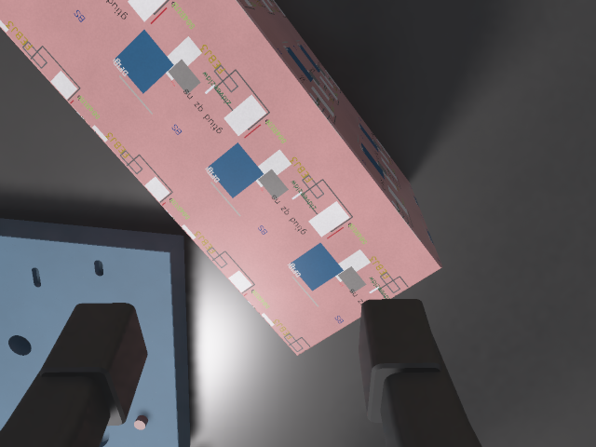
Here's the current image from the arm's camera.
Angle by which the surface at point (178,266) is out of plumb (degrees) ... 0
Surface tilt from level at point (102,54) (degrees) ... 0
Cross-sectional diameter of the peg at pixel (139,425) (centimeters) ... 1
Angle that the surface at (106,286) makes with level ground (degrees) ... 0
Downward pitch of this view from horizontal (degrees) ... 68
